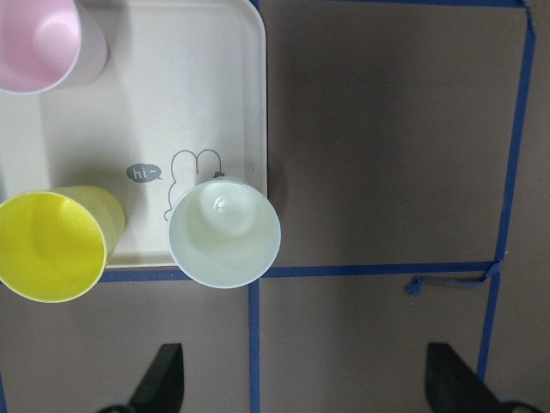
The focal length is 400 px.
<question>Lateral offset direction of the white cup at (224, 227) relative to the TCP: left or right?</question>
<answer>Measured against the claw, the white cup at (224, 227) lies left.</answer>
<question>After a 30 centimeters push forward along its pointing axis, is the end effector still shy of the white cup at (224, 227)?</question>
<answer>no</answer>
